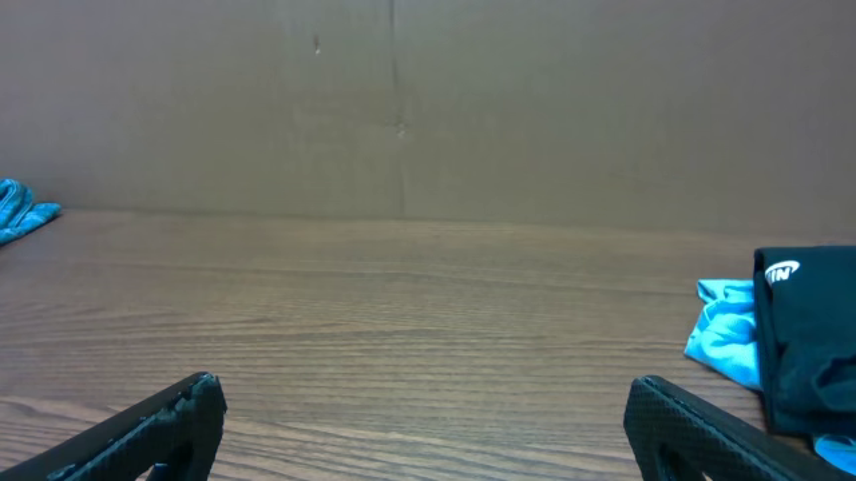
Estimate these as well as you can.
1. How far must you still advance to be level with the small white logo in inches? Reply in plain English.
Moving straight along its axis, the tool tip reaches the level of the small white logo after 9.2 inches.
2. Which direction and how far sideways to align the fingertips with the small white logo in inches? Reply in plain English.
The side offset from the fingertips to the small white logo works out to 11.3 inches right.
